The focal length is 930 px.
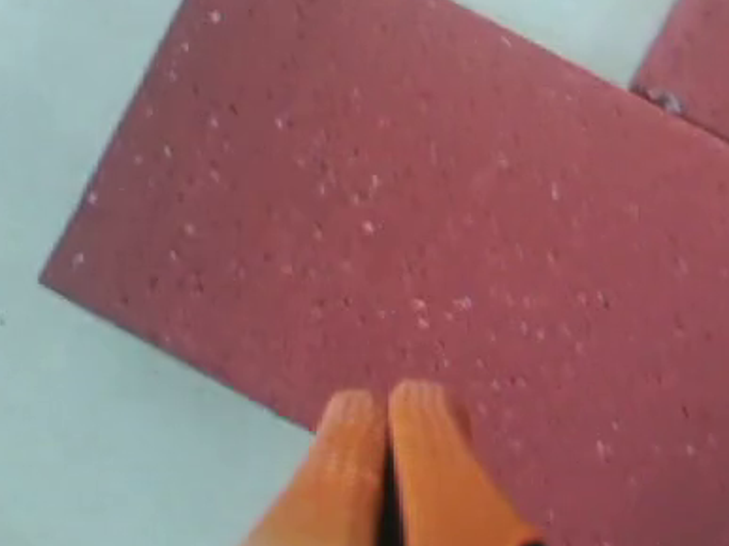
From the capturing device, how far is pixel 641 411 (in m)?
0.239

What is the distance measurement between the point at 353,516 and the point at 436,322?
158 millimetres

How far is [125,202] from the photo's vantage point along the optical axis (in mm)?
248

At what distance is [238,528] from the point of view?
31.1cm

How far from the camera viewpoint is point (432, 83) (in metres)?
0.233

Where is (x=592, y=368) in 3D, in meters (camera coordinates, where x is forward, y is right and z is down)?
(0.239, 0.059, 0.024)

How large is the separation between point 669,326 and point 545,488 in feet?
0.175

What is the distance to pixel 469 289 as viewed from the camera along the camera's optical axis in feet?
0.788

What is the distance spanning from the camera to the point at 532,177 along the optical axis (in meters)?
0.234

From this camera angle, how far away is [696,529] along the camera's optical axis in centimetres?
24.1

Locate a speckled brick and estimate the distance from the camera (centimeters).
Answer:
(550, 289), 23.7 centimeters

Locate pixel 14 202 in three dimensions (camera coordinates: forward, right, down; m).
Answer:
(0.304, -0.113, -0.023)

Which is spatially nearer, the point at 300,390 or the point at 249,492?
the point at 300,390

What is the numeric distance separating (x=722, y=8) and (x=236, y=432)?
19.2 cm

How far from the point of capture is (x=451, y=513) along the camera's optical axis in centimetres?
8.7

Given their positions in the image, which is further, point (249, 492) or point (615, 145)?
point (249, 492)

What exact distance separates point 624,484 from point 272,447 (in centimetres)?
11.5

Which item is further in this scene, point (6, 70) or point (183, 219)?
point (6, 70)
